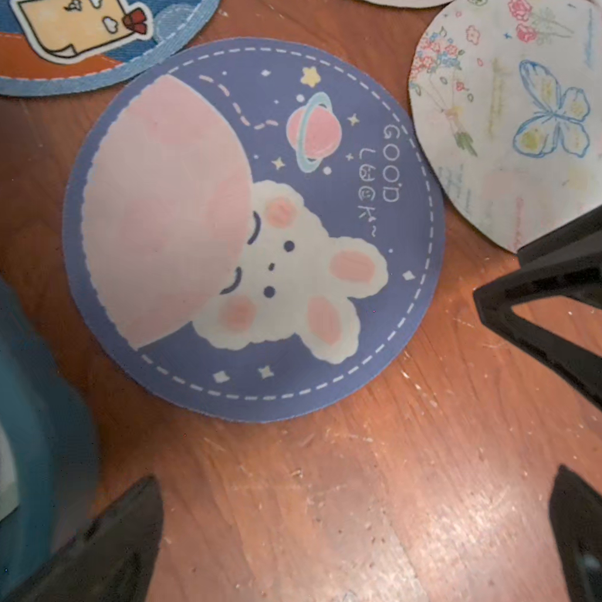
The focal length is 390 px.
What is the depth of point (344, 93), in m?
0.213
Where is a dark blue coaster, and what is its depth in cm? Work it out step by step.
Position in the image: (253, 205)
Endpoints: (178, 55), (324, 405)
Apparent size = √((324 - 178)² + (405 - 55)²) = 379 px
Physical size ≈ 17.9 cm
Distance = focal length · physical size / apparent size = 390 · 17.9 / 379 = 18.4 cm
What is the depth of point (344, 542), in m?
0.172
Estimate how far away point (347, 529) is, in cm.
17.3
